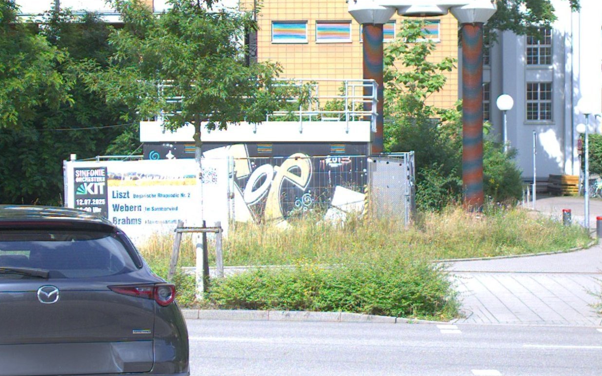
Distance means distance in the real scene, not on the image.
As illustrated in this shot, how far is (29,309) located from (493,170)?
32.5m

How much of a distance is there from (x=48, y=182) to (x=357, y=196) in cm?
1029

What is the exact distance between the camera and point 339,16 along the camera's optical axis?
6140 cm

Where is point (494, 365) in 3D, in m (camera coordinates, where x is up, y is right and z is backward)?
(-1.74, 1.91, -16.42)

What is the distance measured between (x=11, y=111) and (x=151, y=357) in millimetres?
28131

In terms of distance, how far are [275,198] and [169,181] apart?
87.5 inches

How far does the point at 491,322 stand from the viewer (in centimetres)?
2221

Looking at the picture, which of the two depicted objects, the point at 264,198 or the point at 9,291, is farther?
the point at 264,198

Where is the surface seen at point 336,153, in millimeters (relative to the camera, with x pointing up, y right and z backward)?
(701, 715, -33977)

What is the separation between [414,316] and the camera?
2253 cm

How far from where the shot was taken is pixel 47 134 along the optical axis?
40937 millimetres

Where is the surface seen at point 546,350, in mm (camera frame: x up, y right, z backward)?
(-1763, 2686, -18231)

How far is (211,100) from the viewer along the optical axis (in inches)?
906

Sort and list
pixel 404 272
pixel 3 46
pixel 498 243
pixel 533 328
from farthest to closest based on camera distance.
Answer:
pixel 3 46, pixel 498 243, pixel 404 272, pixel 533 328

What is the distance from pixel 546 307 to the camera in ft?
77.6

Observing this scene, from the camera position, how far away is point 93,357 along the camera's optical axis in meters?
8.49

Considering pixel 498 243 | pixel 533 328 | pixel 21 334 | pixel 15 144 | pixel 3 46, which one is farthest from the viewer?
pixel 15 144

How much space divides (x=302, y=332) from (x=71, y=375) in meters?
12.4

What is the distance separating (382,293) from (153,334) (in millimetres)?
14236

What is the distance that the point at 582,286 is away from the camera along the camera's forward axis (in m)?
26.1

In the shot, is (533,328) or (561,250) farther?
(561,250)

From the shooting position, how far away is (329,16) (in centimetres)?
6140

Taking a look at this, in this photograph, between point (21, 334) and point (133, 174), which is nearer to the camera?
point (21, 334)
